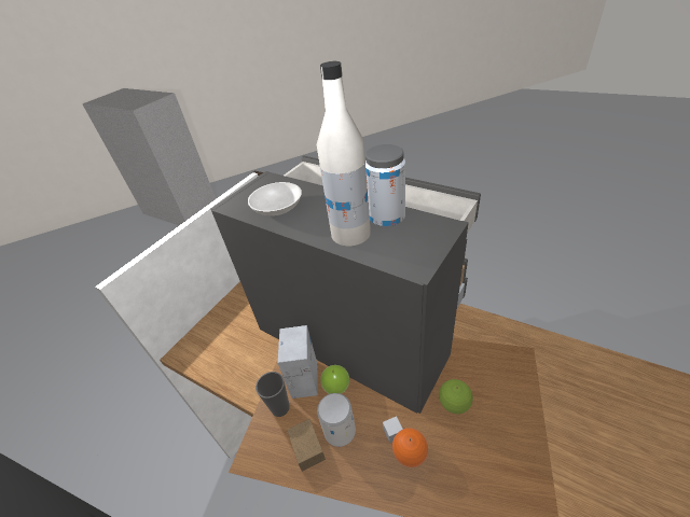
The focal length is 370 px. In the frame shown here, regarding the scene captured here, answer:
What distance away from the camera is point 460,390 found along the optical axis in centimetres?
84.1

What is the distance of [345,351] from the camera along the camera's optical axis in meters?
0.895

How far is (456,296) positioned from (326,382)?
37.3 cm

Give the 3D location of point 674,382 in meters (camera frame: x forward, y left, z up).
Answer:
(0.872, -0.769, -0.291)

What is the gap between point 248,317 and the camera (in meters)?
1.169

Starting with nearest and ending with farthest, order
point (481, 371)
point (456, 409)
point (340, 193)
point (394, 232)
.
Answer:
point (340, 193)
point (394, 232)
point (456, 409)
point (481, 371)

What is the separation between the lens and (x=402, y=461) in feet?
2.515

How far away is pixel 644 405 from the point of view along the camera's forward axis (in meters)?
0.841

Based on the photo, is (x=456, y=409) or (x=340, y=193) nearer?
(x=340, y=193)

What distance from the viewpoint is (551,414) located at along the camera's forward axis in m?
0.849

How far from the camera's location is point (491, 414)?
33.97 inches

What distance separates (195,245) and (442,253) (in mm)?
747

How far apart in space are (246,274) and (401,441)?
0.527 metres

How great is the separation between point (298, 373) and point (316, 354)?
136mm

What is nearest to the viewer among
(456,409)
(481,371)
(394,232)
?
(394,232)

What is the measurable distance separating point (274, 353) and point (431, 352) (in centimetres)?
47.3

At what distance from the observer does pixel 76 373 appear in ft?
6.393

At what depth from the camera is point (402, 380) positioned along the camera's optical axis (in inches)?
32.47

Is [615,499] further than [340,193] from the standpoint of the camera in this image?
Yes

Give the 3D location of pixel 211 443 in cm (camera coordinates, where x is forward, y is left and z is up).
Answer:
(159.5, 56.9, -79.0)

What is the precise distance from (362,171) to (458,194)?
0.998 feet

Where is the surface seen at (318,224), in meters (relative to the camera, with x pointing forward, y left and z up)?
(0.756, 0.053, 0.069)
